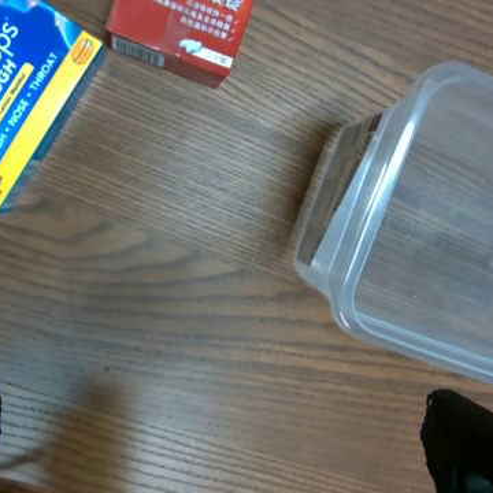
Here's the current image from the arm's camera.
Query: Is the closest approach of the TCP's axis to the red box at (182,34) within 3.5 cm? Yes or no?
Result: no
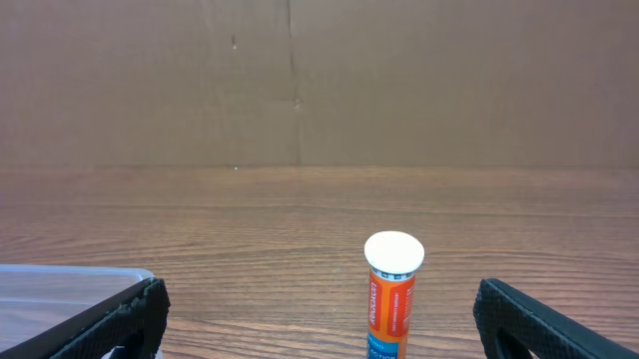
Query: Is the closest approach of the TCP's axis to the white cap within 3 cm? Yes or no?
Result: no
